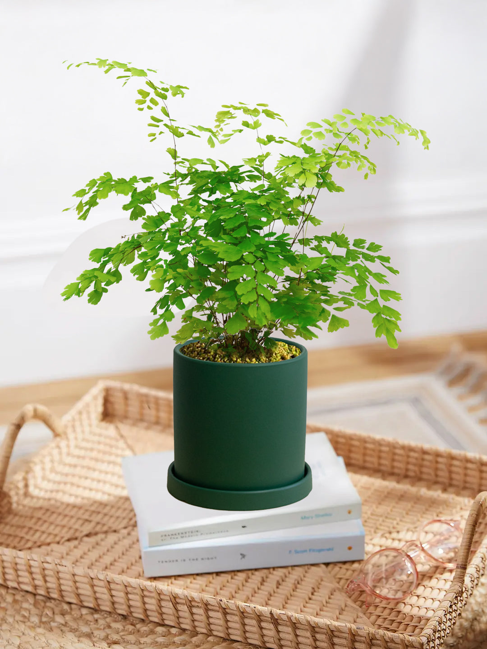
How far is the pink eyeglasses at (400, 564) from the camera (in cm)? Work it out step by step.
Endpoints: (350, 594), (462, 530)
Real size ≈ 11.0 cm
Size in the image = sqrt((462 - 350)^2 + (594 - 530)^2) = 129 px
Focal length ≈ 1580 px
Distance = focal length * real size / size in the image = 1580 * 11.0 / 129 = 134.7 cm
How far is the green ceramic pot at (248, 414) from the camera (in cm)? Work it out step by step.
Endpoints: (281, 340), (281, 506)
Real size ≈ 13.5 cm
Size in the image = 506 - 340 = 166 px
Distance = focal length * real size / size in the image = 1580 * 13.5 / 166 = 128.5 cm
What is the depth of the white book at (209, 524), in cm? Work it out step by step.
Endpoints: (130, 502), (347, 471)
Real size ≈ 18.6 cm
Size in the image = sqrt((347 - 130)^2 + (502 - 471)^2) = 219 px
Distance = focal length * real size / size in the image = 1580 * 18.6 / 219 = 134.2 cm
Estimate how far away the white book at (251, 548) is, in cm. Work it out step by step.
Endpoints: (141, 552), (364, 544)
Real size ≈ 19.0 cm
Size in the image = sqrt((364 - 141)^2 + (552 - 544)^2) = 223 px
Distance = focal length * real size / size in the image = 1580 * 19.0 / 223 = 134.6 cm
